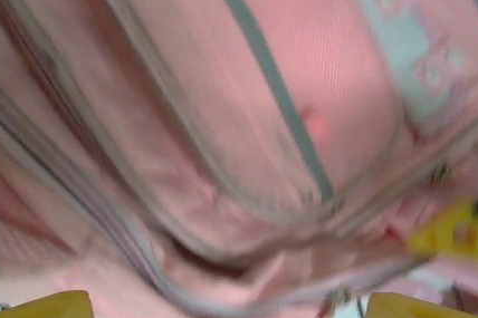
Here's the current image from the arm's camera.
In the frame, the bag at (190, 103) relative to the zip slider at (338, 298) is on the left.
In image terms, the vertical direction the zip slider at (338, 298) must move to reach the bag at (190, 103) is up.
